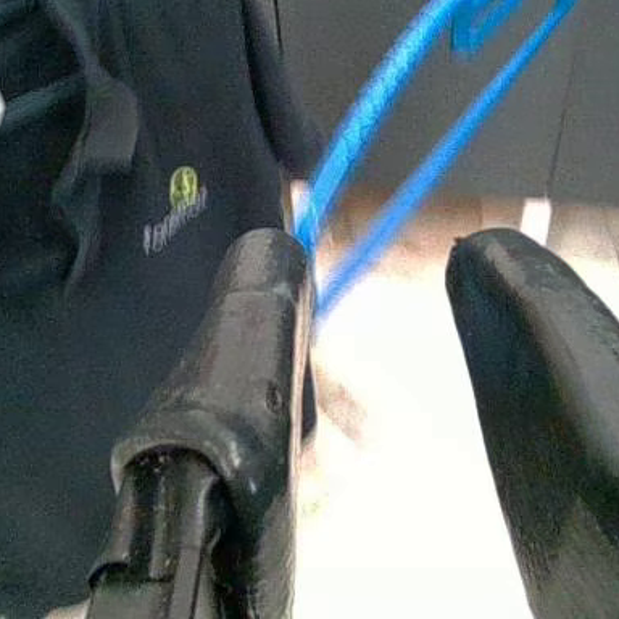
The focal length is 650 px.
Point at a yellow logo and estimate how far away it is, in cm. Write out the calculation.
Location: (186, 179)
Edge pixels: (184, 166), (184, 207)
Span in pixels = 207 - 166 = 41 px
True span ≈ 2.8 cm
Depth = focal length · true span / span in pixels = 650 · 2.8 / 41 = 44.4 cm
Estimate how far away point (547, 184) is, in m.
0.918
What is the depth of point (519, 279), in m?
0.080
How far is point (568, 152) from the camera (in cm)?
88.4
